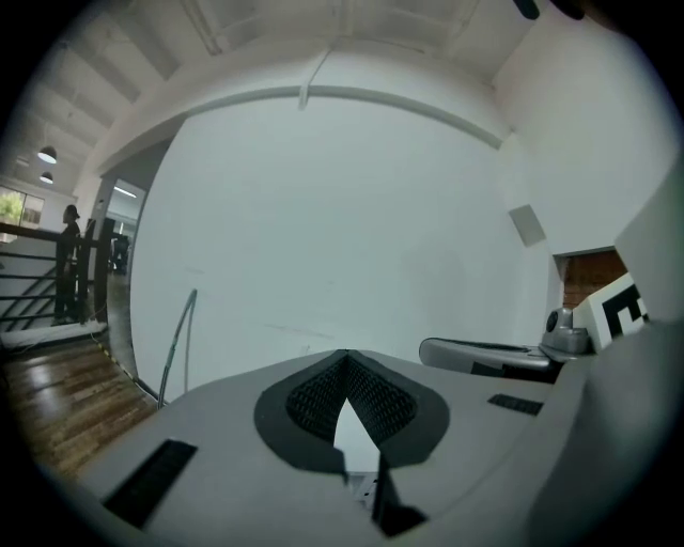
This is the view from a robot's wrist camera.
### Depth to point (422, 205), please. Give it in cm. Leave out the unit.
60.2

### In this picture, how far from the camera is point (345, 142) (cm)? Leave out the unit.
61.3

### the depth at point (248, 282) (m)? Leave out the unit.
0.596

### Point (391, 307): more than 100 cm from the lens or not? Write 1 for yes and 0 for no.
0

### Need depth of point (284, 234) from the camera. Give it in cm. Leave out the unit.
60.1

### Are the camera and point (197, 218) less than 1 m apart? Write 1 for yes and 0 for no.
1

